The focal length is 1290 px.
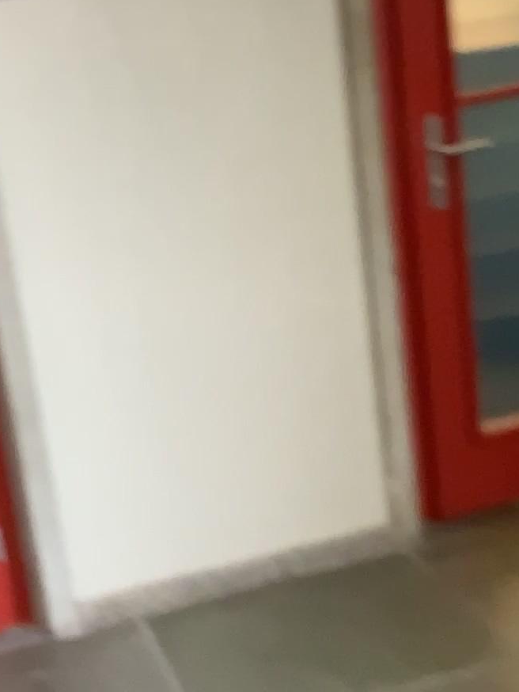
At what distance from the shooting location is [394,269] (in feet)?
10.7

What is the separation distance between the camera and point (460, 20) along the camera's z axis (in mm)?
3194

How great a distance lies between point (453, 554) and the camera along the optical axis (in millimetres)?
3318

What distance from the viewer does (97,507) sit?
310cm

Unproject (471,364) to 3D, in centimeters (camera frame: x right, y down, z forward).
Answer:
(55, 5, 340)

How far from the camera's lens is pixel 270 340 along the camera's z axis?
10.3 ft

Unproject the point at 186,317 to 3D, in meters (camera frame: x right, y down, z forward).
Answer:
(-0.17, -0.07, 3.06)

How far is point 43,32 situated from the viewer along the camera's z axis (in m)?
2.80

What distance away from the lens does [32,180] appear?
2.86 meters

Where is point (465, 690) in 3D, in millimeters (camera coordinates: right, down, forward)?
(429, 720, 2691)

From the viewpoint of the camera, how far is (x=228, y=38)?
2946 millimetres

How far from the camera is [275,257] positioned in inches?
122
